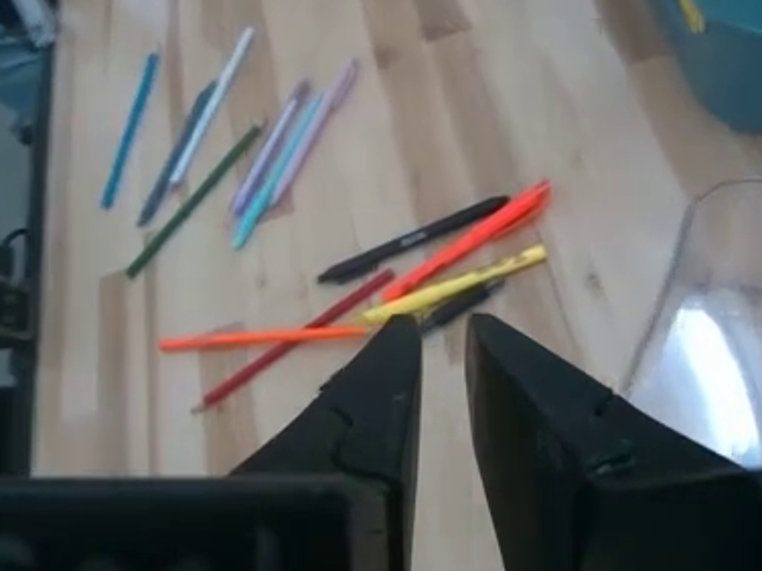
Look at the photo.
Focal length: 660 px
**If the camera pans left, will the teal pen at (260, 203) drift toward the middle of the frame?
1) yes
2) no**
1

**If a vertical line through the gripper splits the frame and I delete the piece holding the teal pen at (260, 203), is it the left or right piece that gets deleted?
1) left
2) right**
1

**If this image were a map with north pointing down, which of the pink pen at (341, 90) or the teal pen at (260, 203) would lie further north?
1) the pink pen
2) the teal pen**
2

